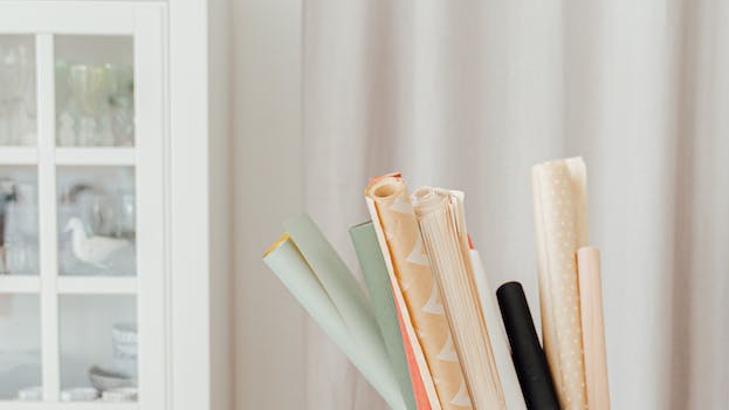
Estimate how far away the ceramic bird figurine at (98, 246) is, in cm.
237.1
